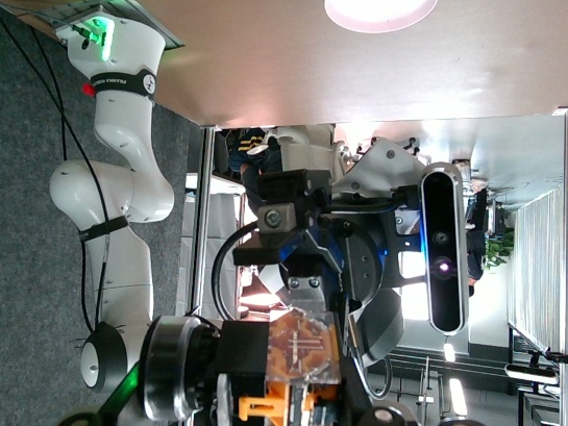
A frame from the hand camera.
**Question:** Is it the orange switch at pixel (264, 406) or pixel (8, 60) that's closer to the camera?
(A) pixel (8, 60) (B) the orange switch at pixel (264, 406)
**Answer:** B

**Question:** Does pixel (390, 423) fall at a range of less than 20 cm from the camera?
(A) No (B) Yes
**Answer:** B

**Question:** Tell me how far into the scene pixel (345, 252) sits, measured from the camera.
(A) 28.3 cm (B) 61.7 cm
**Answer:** A

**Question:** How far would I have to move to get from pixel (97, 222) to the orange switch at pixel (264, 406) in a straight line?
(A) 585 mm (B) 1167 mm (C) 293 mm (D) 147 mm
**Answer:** A

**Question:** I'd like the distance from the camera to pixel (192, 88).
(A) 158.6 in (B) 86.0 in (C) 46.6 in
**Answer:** C

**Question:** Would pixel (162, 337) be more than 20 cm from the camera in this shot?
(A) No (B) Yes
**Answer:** A

